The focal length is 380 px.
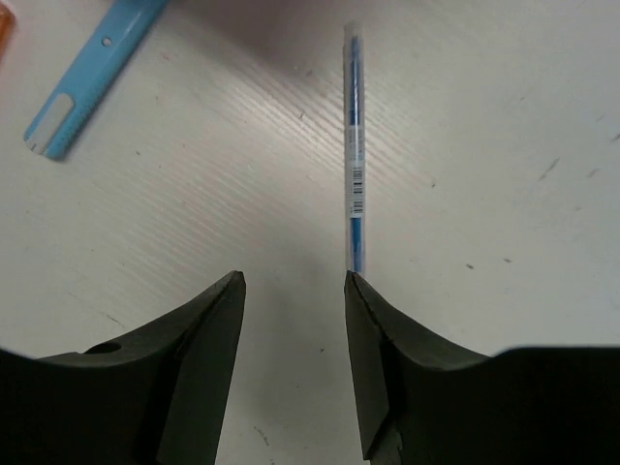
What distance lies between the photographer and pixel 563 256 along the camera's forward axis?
0.217 m

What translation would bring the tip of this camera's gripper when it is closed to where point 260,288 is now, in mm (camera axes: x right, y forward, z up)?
(-23, 69, -12)

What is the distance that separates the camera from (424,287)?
219mm

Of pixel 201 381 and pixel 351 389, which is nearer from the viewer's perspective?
pixel 201 381

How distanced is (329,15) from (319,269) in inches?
5.32

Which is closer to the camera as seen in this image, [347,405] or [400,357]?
[400,357]

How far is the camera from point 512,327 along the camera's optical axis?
0.223m

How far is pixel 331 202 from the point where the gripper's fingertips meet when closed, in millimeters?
73

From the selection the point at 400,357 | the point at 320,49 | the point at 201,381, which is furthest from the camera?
the point at 320,49

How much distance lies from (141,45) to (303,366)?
0.199 m

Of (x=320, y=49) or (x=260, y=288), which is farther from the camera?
(x=260, y=288)

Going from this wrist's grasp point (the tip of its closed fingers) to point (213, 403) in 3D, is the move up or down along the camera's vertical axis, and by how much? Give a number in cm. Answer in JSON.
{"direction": "down", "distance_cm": 2.9}

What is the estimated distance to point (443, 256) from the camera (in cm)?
21.6

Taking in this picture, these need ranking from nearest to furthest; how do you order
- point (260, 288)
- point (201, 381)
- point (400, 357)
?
point (400, 357), point (201, 381), point (260, 288)

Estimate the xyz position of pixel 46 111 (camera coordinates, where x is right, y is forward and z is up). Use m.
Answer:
(-0.135, 0.192, 0.065)

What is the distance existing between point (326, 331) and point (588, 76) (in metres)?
0.200

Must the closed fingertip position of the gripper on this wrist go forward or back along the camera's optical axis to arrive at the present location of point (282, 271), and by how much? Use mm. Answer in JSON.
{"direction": "forward", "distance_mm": 67}

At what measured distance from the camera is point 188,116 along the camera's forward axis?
20.3 centimetres

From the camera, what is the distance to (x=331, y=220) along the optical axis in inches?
8.36

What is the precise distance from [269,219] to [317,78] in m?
0.079

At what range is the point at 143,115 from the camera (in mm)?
203

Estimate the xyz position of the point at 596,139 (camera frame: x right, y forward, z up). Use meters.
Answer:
(0.158, 0.207, 0.054)

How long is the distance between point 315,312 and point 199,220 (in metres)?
0.084

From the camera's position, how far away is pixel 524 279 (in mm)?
219

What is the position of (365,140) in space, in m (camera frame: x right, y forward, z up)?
(0.030, 0.206, 0.053)

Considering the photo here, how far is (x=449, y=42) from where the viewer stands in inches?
7.79

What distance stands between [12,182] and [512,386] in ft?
0.842
